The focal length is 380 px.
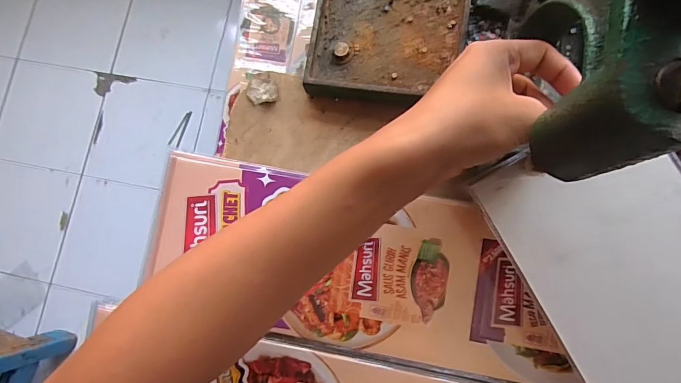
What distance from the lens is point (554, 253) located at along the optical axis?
9.66 inches

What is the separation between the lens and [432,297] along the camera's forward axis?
0.987ft

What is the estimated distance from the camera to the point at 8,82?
4.301 ft

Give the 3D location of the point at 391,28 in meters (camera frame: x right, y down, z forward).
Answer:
(0.045, -0.145, 0.338)

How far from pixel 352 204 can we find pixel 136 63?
4.187ft

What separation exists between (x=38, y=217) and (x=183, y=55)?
884 millimetres

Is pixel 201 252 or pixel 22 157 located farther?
pixel 22 157

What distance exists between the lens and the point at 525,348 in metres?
0.291

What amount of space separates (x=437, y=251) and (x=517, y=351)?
0.095 metres

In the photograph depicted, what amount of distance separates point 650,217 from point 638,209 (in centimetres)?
1.0

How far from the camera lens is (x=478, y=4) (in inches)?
12.58

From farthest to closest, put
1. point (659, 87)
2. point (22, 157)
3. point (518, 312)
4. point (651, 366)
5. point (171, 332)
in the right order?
point (22, 157), point (518, 312), point (651, 366), point (171, 332), point (659, 87)

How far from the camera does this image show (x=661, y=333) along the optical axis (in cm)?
24.3

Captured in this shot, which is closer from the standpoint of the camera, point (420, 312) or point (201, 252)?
point (201, 252)

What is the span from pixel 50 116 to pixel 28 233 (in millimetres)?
449

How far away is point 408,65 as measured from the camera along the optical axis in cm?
33.2

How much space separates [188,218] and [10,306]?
4.079 ft

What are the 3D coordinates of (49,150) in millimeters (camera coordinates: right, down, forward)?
(-1082, -152, 1419)

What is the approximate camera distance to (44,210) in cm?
147.2

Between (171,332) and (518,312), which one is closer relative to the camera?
(171,332)

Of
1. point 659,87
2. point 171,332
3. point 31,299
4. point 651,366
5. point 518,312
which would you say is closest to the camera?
point 659,87

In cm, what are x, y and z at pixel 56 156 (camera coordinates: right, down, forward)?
(-106.6, -13.1, 143.3)

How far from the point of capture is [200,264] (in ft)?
0.659
